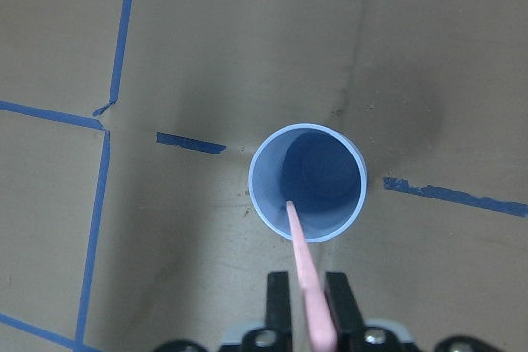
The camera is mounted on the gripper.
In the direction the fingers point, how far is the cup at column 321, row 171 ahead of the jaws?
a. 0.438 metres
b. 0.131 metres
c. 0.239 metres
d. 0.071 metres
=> c
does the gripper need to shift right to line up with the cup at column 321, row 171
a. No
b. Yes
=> b
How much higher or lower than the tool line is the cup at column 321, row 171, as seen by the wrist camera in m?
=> Up by 0.006 metres
